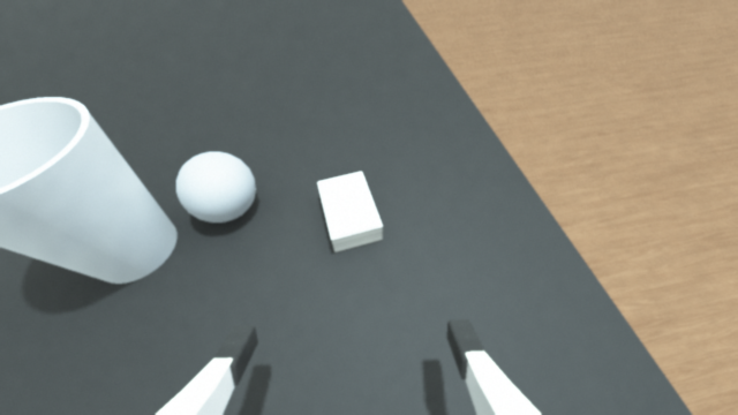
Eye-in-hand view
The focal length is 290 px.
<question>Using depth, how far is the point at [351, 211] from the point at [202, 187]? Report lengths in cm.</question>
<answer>10.8</answer>
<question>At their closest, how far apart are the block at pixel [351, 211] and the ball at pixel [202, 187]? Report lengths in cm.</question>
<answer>5.1</answer>
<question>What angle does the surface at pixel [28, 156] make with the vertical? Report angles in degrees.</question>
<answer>7</answer>
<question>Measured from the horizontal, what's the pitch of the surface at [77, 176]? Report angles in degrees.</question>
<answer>83</answer>
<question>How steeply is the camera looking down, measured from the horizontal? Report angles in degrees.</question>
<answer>53</answer>
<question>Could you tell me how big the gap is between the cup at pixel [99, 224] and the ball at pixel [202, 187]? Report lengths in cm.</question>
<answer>1.6</answer>
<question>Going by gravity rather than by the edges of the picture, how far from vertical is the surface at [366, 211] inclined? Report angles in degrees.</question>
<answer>90</answer>
